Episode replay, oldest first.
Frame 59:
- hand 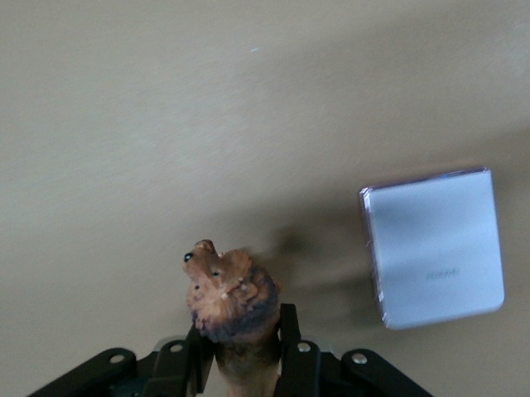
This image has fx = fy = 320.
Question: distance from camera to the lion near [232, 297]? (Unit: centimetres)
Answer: 11.6 centimetres

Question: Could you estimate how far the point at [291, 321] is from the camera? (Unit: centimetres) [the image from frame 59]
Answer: 14.2 centimetres

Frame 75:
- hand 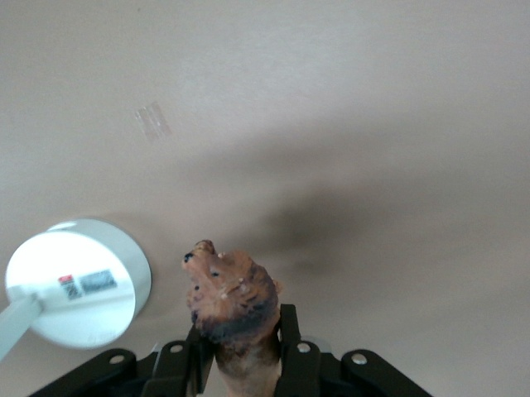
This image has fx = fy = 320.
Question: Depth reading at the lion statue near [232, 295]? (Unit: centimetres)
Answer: 11.7 centimetres

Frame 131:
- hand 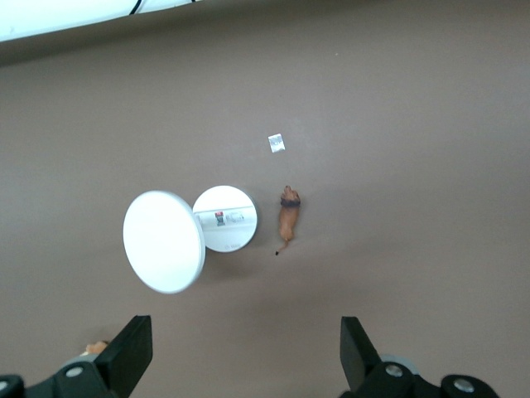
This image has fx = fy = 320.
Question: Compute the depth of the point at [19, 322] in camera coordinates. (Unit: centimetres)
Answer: 63.1 centimetres

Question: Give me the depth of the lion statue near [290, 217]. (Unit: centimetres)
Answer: 54.6 centimetres

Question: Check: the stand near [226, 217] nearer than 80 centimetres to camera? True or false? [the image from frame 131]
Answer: true

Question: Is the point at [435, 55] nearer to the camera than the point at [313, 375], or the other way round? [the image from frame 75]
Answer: the point at [313, 375]

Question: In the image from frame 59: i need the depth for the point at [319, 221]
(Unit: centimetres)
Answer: 20.0 centimetres

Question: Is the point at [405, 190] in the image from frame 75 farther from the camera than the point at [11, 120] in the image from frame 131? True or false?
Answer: false

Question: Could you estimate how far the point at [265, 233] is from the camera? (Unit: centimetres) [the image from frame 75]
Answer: 30.0 centimetres

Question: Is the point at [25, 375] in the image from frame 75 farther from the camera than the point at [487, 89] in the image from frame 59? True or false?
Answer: true

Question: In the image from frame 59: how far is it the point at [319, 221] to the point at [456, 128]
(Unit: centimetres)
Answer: 10.0 centimetres

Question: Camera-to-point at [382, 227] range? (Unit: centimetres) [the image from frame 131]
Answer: 58.3 centimetres

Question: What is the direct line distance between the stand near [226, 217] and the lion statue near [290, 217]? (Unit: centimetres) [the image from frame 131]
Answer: 11.5 centimetres

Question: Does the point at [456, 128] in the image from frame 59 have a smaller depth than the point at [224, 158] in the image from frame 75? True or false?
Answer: true

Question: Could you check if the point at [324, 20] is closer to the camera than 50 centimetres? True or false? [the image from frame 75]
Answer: true

